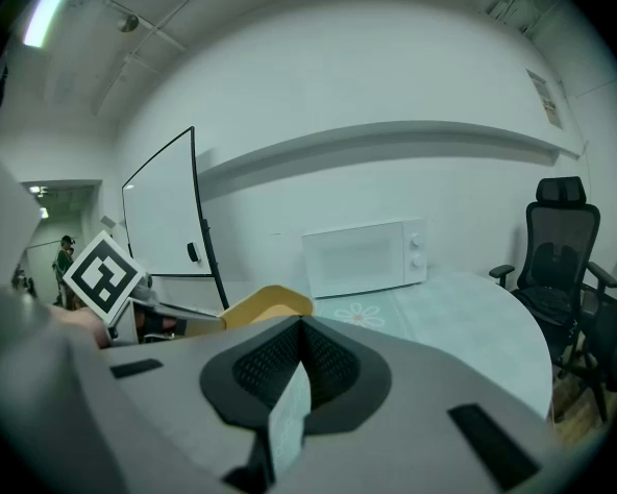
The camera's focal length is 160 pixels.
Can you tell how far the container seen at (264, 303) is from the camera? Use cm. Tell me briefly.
Looking through the camera, the container seen at (264, 303) is about 25.1 cm away.
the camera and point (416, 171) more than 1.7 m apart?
Nope.
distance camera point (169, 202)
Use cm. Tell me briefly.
From where the picture was taken, point (169, 202) is about 78.3 cm away.
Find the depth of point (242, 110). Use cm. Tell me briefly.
Measured from the camera, point (242, 110) is 72.0 cm away.
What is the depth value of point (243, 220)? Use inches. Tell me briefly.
Point (243, 220) is at a depth of 40.6 in.
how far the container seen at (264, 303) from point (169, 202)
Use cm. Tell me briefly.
The real-world distance between the container seen at (264, 303) and point (169, 202) is approximately 104.0 cm.
